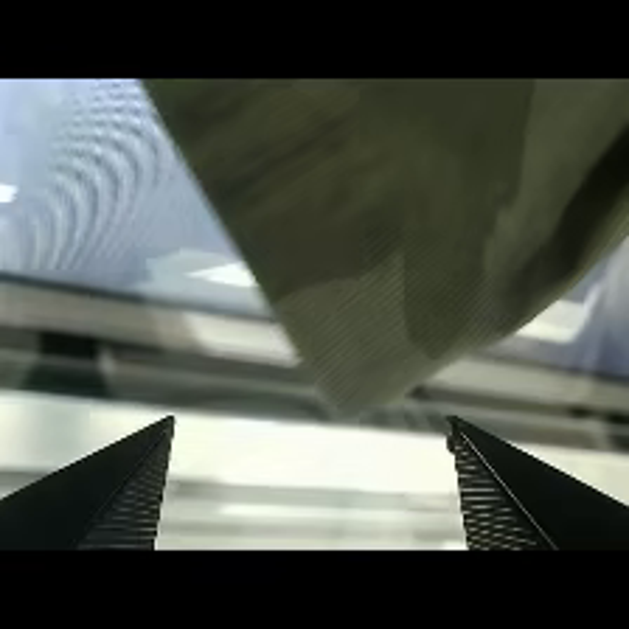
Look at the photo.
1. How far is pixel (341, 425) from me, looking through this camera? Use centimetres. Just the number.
22.2
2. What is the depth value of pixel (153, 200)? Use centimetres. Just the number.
17.3
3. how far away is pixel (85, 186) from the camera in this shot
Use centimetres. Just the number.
16.7
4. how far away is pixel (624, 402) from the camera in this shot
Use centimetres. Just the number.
24.8
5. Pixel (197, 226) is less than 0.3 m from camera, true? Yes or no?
Yes
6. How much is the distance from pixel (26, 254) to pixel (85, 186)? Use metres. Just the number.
0.024
